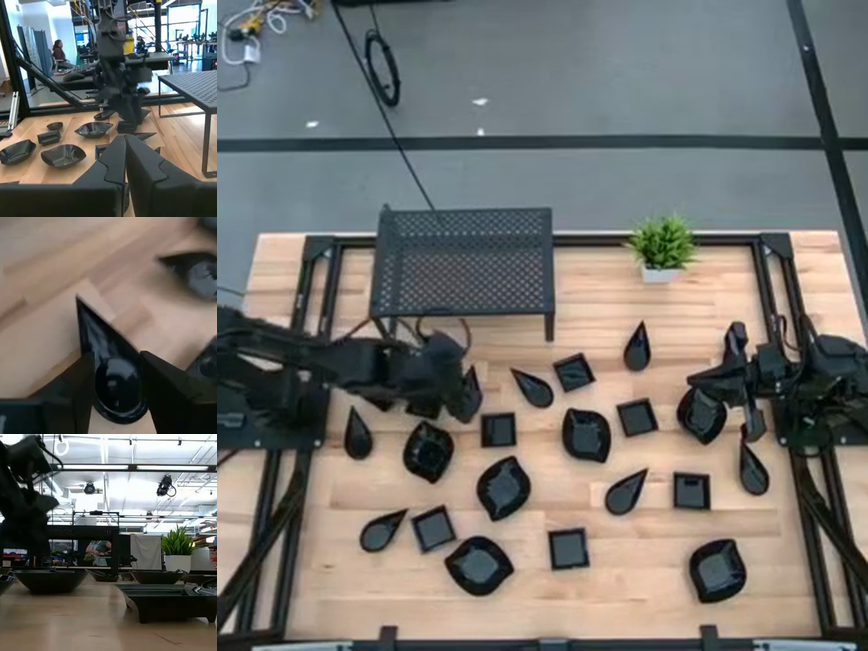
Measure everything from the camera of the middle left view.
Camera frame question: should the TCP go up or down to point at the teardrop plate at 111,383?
down
